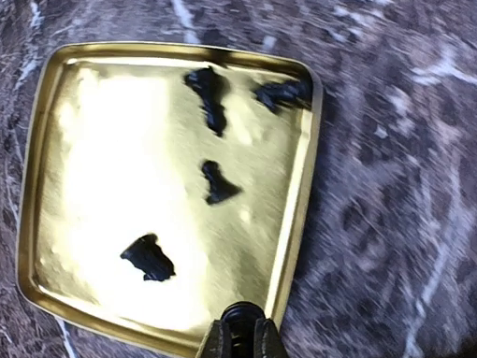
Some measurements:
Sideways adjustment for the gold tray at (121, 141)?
7.2 centimetres to the left, roughly.
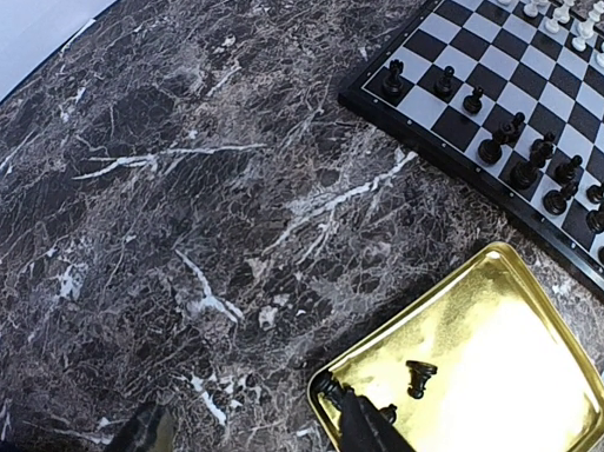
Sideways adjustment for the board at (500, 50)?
22.8 centimetres to the right, roughly.
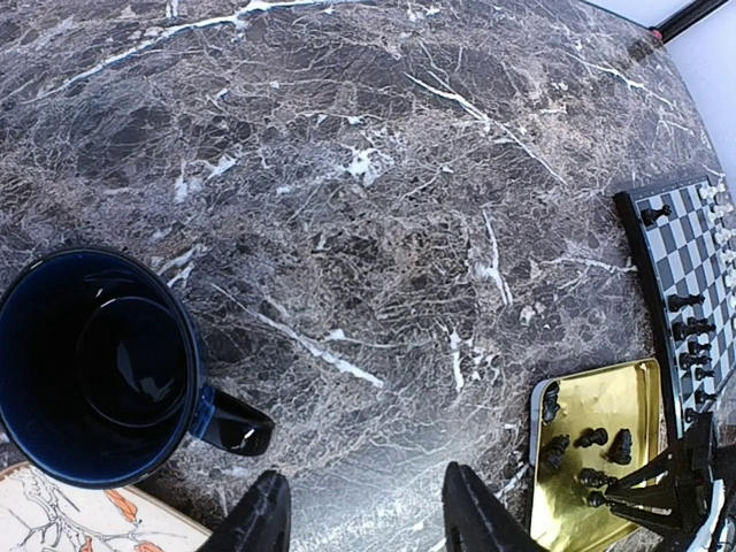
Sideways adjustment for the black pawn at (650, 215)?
29.0 centimetres to the right, roughly.
